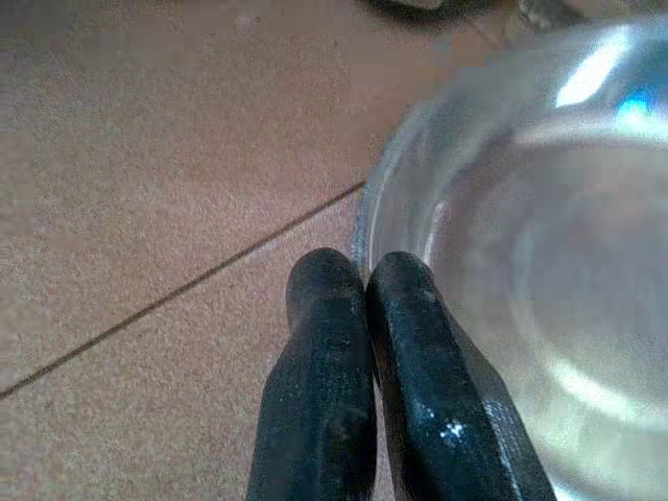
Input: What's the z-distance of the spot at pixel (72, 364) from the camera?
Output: About 4.2 inches from the camera.
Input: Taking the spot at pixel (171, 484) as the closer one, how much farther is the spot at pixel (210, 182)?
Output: The spot at pixel (210, 182) is farther by 1.6 inches.
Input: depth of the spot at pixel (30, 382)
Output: That's 4.1 inches.
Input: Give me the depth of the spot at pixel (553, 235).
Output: Close to 5.7 inches.
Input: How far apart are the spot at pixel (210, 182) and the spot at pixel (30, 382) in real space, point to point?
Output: About 3.0 inches.
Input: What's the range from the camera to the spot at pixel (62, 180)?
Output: Roughly 5.1 inches.
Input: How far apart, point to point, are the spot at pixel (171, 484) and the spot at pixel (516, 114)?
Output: Around 6.5 inches, point to point.
